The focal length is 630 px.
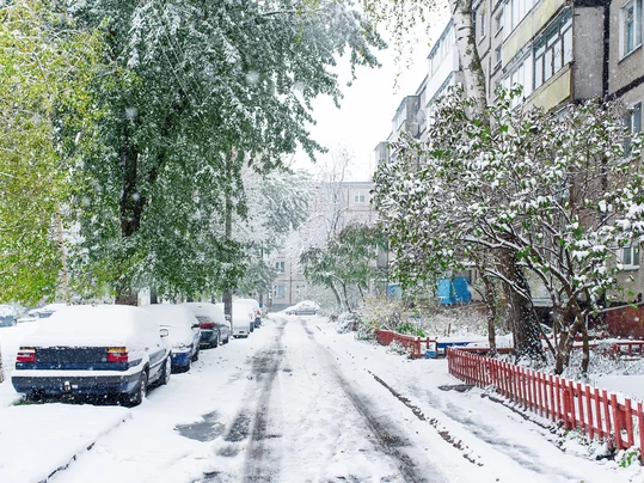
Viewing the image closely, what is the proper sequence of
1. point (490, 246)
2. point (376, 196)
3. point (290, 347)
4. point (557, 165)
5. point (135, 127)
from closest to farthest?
point (557, 165)
point (490, 246)
point (376, 196)
point (135, 127)
point (290, 347)

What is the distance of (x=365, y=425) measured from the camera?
963 cm

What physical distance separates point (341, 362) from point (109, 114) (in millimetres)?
9838

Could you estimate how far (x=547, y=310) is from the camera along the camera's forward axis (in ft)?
81.4

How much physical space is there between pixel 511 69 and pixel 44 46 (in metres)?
18.4

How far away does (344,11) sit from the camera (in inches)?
658

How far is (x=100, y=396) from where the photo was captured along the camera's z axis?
10554 mm

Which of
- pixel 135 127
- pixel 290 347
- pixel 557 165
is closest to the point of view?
pixel 557 165

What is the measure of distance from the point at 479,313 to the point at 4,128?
760 inches

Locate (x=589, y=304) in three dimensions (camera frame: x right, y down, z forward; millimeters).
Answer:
(4476, 1050, 10686)

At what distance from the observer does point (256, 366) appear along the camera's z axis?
59.9 ft

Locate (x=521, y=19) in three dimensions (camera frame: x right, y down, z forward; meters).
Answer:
(7.71, -8.57, 24.63)

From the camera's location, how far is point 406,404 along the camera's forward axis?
451 inches

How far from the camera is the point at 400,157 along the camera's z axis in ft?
47.6

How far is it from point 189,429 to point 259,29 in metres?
11.4

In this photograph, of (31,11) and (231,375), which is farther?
(231,375)

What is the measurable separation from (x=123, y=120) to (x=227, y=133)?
2.88 meters

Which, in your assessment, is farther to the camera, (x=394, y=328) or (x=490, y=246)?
(x=394, y=328)

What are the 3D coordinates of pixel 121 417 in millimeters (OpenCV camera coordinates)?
(-2995, 2629, 9374)

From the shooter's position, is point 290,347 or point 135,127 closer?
point 135,127

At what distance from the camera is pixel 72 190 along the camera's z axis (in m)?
15.0

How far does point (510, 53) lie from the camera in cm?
2592

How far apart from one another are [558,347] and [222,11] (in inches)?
433
